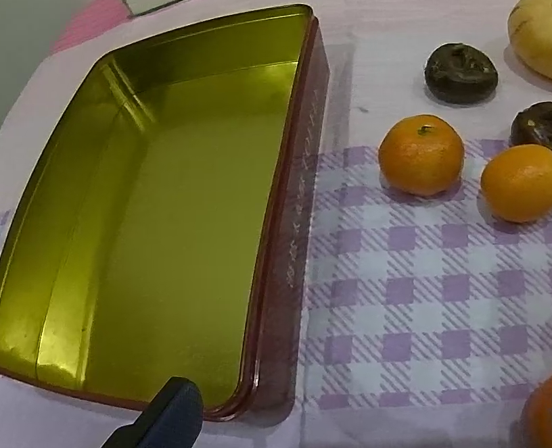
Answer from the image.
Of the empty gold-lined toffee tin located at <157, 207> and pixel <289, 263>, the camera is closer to pixel <289, 263>.
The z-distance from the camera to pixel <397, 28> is 10.9 in.
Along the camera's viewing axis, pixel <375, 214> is 7.9 in out.
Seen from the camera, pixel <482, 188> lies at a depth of 6.8 in.
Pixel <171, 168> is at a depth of 10.5 in.
